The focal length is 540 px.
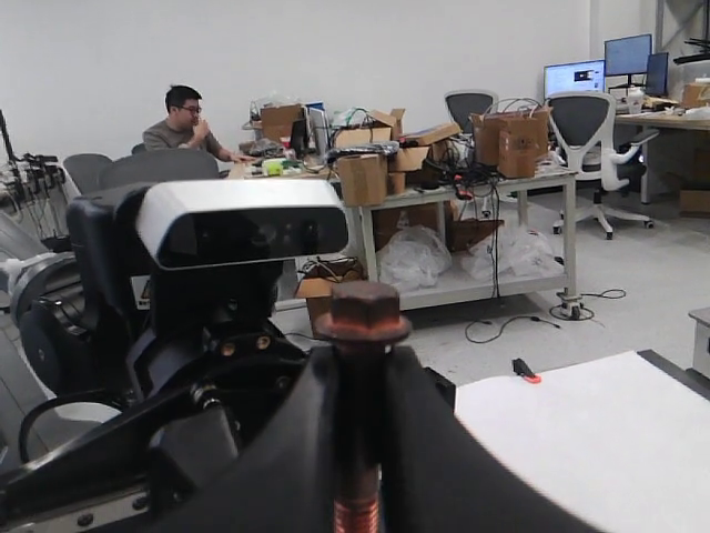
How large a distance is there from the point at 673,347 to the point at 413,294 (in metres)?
1.21

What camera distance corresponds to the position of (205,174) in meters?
2.63

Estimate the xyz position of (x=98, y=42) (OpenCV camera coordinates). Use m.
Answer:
(-2.062, -1.574, 4.268)

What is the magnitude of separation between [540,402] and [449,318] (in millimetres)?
2256

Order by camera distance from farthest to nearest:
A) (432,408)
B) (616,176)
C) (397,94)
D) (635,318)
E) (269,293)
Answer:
(397,94), (616,176), (635,318), (269,293), (432,408)

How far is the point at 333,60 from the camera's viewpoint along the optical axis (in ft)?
15.03

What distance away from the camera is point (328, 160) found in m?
2.72

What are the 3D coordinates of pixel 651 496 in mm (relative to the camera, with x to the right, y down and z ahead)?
(295, 257, 551)

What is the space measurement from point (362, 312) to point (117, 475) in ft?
0.33

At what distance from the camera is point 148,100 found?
4.44 m

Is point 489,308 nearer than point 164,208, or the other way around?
point 164,208

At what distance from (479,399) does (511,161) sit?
7.065 feet

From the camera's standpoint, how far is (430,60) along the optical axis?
472.3 centimetres

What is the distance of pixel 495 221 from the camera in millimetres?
3134

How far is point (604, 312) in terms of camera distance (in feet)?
9.28

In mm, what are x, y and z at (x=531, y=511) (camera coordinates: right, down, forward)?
(20, 31, 64)

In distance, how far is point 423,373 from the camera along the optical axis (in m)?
0.10

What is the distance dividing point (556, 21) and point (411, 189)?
302.1 cm

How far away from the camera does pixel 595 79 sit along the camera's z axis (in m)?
4.91

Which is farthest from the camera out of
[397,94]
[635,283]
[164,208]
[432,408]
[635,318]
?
[397,94]

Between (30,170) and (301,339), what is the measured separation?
301.5 centimetres

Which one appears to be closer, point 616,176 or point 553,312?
point 553,312
